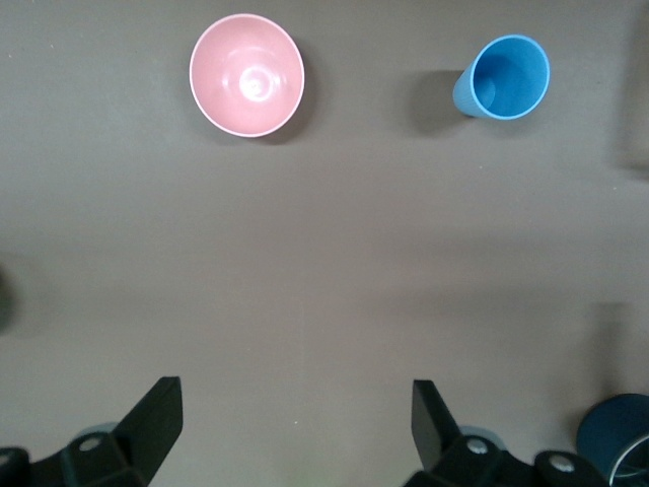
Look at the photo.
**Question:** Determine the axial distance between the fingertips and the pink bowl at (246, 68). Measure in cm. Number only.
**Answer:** 36

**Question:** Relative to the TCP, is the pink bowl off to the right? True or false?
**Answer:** false

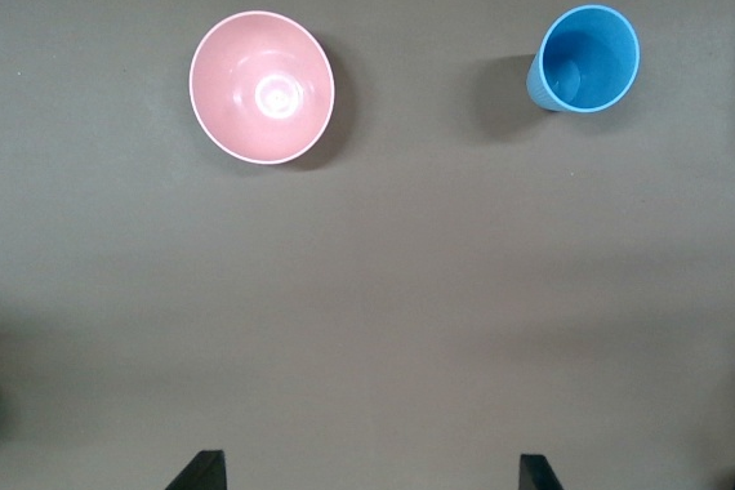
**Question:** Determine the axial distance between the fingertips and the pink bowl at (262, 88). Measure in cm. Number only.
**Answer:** 37

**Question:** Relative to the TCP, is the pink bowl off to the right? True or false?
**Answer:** false

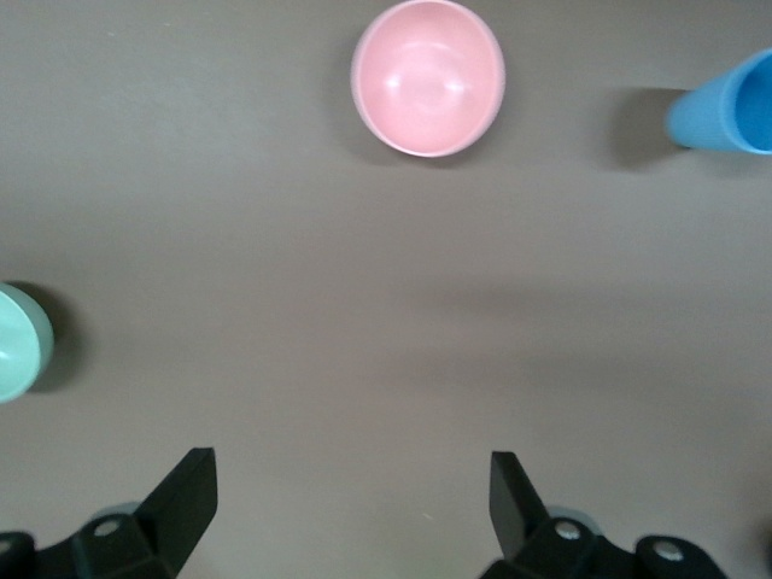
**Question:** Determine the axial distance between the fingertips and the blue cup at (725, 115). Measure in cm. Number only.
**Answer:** 25

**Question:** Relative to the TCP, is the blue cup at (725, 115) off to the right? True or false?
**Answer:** true

